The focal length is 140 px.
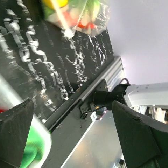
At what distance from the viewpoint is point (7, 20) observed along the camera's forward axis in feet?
0.967

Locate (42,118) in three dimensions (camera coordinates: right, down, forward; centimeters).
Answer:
(-11.6, 9.6, 37.6)

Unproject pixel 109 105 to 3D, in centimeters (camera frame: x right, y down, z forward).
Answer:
(8.9, 7.6, 49.0)

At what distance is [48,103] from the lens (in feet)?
1.280

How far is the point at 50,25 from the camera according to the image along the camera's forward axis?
15.32 inches

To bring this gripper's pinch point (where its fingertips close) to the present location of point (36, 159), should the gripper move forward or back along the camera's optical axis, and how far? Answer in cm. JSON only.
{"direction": "forward", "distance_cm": 9.9}

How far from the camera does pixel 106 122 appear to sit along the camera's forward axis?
2.131 ft

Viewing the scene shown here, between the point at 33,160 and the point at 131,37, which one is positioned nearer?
the point at 33,160

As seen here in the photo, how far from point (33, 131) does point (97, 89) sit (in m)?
0.367

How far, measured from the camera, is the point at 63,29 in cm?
42.8

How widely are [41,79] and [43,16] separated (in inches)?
6.85

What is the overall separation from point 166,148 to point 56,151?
41.2 cm

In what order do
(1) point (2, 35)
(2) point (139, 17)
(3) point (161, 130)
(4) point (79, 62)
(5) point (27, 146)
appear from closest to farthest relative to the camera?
(3) point (161, 130) < (5) point (27, 146) < (1) point (2, 35) < (4) point (79, 62) < (2) point (139, 17)

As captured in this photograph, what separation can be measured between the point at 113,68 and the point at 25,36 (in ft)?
1.548

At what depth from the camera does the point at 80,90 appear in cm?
50.5

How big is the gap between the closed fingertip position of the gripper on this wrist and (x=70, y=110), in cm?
32.6

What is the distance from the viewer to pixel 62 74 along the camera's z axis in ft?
1.412

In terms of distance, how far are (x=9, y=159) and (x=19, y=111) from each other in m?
0.034

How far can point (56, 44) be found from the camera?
0.409 meters

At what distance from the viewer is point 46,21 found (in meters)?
0.377

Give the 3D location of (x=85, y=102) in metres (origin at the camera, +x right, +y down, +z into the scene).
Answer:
(0.005, 0.070, 0.513)

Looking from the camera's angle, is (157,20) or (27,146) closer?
(27,146)

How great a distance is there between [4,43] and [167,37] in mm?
618

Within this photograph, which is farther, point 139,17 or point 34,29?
point 139,17

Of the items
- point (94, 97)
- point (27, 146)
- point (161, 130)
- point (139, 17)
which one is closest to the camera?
point (161, 130)

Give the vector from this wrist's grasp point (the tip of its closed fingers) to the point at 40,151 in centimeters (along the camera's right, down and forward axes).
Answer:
(-7.2, 10.7, 10.2)

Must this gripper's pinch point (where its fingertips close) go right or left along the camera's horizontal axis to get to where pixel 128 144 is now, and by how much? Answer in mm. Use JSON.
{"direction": "right", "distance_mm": 45}
